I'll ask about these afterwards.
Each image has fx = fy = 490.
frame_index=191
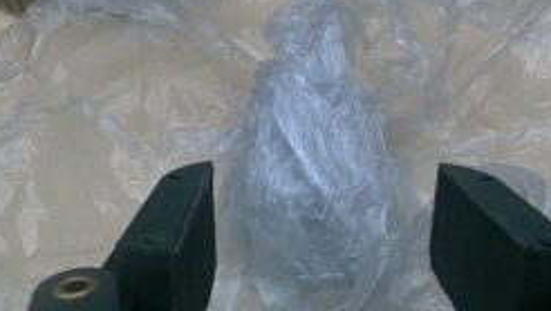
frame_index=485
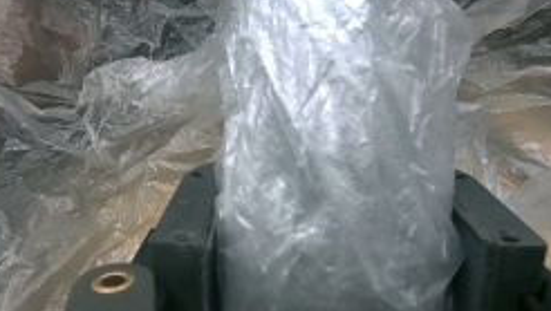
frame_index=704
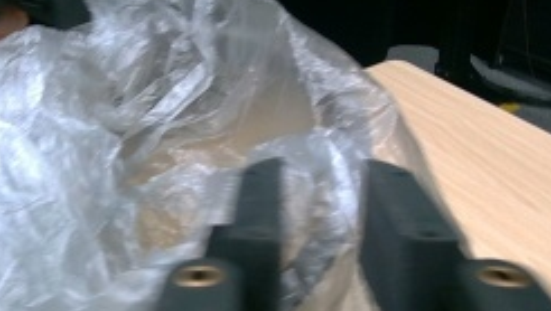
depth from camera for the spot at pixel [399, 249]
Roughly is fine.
8 centimetres
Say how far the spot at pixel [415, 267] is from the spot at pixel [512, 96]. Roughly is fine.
181 centimetres
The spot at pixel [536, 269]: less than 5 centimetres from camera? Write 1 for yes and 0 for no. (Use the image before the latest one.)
0
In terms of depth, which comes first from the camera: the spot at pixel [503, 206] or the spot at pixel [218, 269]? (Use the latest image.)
The spot at pixel [218, 269]
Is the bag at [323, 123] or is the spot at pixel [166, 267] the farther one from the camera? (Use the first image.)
The bag at [323, 123]
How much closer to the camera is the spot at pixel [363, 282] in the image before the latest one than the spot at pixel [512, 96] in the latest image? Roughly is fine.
161 centimetres
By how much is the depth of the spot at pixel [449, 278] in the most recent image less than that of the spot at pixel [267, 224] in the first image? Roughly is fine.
7 centimetres
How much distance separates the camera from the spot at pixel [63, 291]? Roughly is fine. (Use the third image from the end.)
7 centimetres
